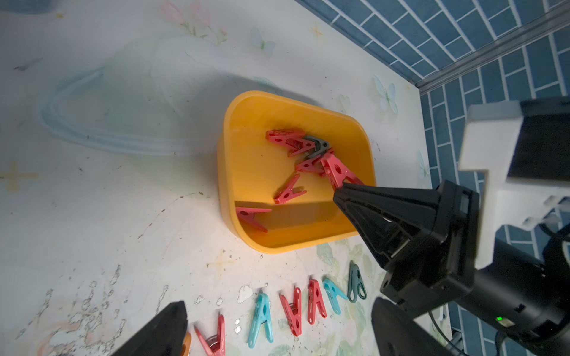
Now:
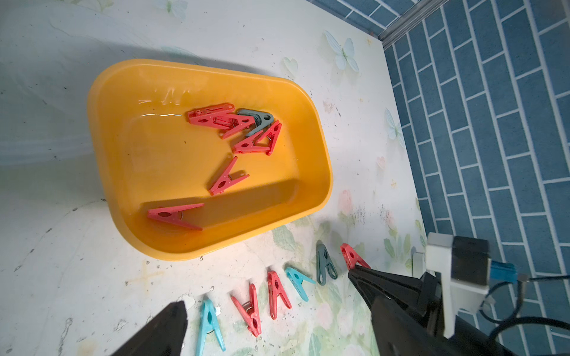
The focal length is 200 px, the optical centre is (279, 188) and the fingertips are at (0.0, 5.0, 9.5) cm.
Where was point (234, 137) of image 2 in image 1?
[298, 157]
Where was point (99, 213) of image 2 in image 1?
[196, 203]
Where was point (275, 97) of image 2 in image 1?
[335, 129]
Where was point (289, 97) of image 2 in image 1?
[348, 130]
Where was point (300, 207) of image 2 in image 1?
[341, 228]
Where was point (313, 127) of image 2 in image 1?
[366, 159]
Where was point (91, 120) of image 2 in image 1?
[225, 133]
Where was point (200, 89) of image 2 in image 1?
[283, 115]
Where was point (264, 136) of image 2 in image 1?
[321, 160]
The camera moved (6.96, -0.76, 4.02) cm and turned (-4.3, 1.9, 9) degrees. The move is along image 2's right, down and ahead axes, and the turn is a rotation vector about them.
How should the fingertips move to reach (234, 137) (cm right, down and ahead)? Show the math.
Match in image 1: (298, 157)
Lens distortion: small
With the camera's turn undone = (298, 157) rotated by (4.3, -1.9, -9) degrees = (285, 139)
Disparity in x = 285 - 234 = 51 px
Pixels from centre = 285 - 279 = 6 px
Depth = (focal length · move right - pixels from centre · move ahead) / disparity = (200 · 6.96 - 6 · 4.02) / 51 = (1392 - 24.12) / 51 = 1367.88 / 51 = 26.8 cm
Right of the camera ≈ -6.1 cm
Down from the camera ≈ -6.4 cm
From the fingertips = (right, down, depth) - fingertips = (-6.1, -6.4, 26.8) - (0.0, 5.0, 9.5) = (-6.1, -11.4, 17.3) cm
Between the fingers? no
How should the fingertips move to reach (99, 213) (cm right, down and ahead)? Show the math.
Match in image 1: (196, 203)
Lens distortion: small
With the camera's turn undone = (196, 203) rotated by (4.3, -1.9, -9) degrees = (191, 202)
Disparity in x = 191 - 99 = 92 px
Pixels from centre = 191 - 279 = -88 px
Depth = (focal length · move right - pixels from centre · move ahead) / disparity = (200 · 6.96 - (-88) · 4.02) / 92 = (1392 - (-353.76)) / 92 = 1745.76 / 92 = 19.0 cm
Right of the camera ≈ -17.1 cm
Down from the camera ≈ 2.1 cm
From the fingertips = (right, down, depth) - fingertips = (-17.1, 2.1, 19.0) - (0.0, 5.0, 9.5) = (-17.1, -2.9, 9.5) cm
Between the fingers? no
